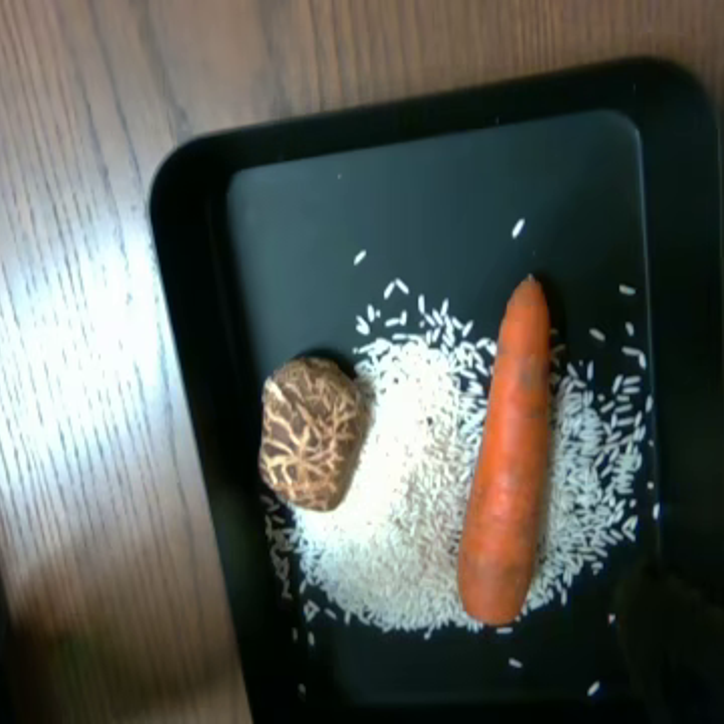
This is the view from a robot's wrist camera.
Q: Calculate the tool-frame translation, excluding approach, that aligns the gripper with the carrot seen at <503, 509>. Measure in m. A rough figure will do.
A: 0.07 m to the right, 0.09 m down
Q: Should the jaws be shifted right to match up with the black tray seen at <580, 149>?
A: yes
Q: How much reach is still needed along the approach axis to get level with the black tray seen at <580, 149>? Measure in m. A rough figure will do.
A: about 0.18 m
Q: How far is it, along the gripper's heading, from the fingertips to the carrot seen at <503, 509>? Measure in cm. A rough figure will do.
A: about 13 cm
